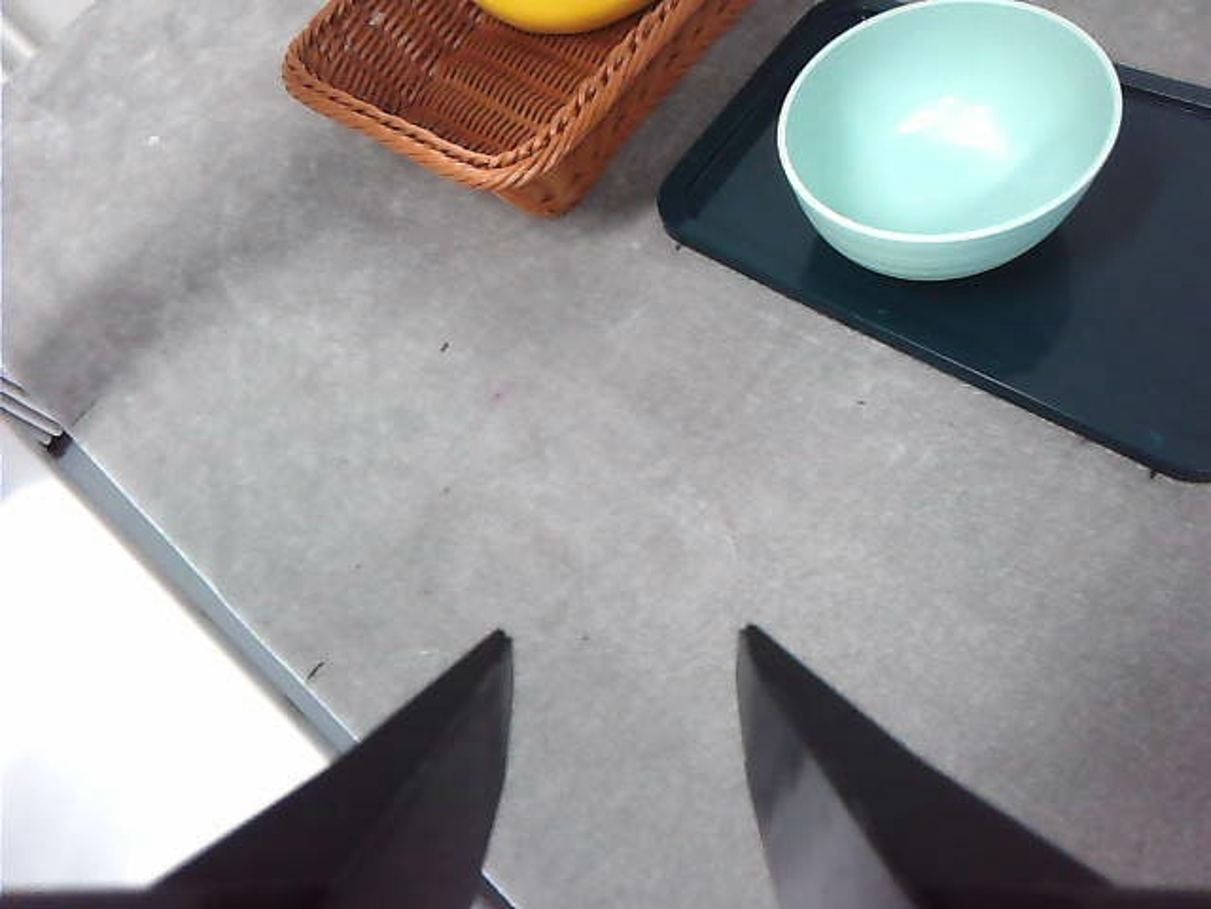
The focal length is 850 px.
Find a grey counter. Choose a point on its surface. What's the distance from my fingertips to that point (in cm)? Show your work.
Where the fingertips would meet: at (627, 657), depth: about 12.3 cm
Grey counter: at (625, 474), depth: about 35.5 cm
Forward = object depth - fingertip depth = 35.5 - 12.3 = 23.2 cm
Right of the fingertips: about 0.1 cm
Down from the fingertips: about -2.0 cm
Distance = sqrt(forward^2 + right^2 + down^2) = sqrt(23.2^2 + 0.1^2 + (-2.0)^2) = 23.3 cm
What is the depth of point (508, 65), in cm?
47.4
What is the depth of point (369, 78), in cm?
47.0
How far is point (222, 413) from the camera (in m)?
0.434
